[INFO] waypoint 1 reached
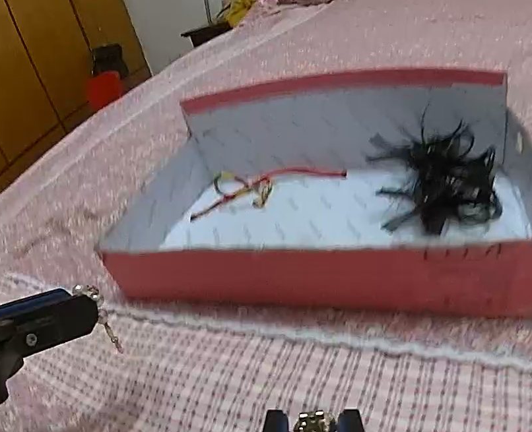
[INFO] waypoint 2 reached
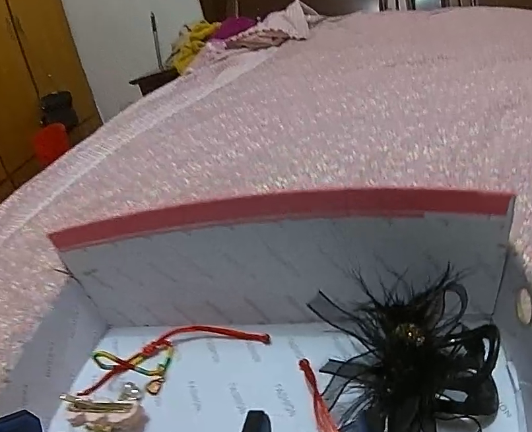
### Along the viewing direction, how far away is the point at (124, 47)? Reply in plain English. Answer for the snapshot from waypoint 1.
Along the camera's viewing axis, the point at (124, 47) is 91.2 inches out.

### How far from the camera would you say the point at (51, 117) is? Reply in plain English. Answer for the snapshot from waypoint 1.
In camera coordinates, the point at (51, 117) has a depth of 75.9 inches.

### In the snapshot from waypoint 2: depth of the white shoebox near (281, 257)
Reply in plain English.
The camera sees the white shoebox near (281, 257) at a depth of 8.4 inches.

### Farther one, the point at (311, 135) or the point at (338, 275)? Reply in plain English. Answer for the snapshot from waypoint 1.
Looking at the point at (311, 135) and the point at (338, 275), the one further back is the point at (311, 135).

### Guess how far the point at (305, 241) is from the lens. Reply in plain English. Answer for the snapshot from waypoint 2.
In camera coordinates, the point at (305, 241) has a depth of 8.0 inches.

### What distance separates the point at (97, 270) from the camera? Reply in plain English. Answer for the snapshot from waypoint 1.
The distance between the lens and the point at (97, 270) is 13.1 inches.

